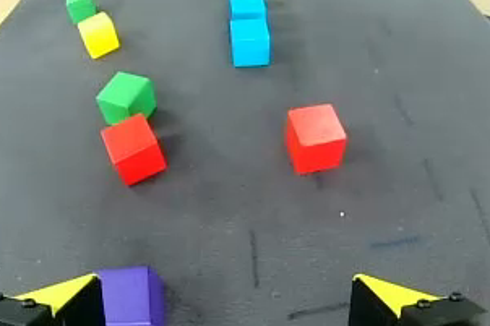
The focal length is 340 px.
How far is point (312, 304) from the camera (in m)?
0.17
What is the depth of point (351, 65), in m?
0.28
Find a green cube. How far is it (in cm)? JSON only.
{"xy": [125, 98], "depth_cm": 22.8}
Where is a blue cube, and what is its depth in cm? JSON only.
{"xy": [252, 42], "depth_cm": 26.5}
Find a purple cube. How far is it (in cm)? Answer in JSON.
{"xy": [133, 289], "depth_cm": 15.1}
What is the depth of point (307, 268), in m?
0.18
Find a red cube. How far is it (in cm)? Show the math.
Position in the image: (317, 140)
Opposite edges: (310, 107), (322, 169)
Size in pixels = √((322 - 310)² + (169 - 107)²) = 63 px
Real size ≈ 4.0 cm
Distance from the camera = focal length × real size / size in pixels = 340 × 4.0 / 63 = 21.6 cm
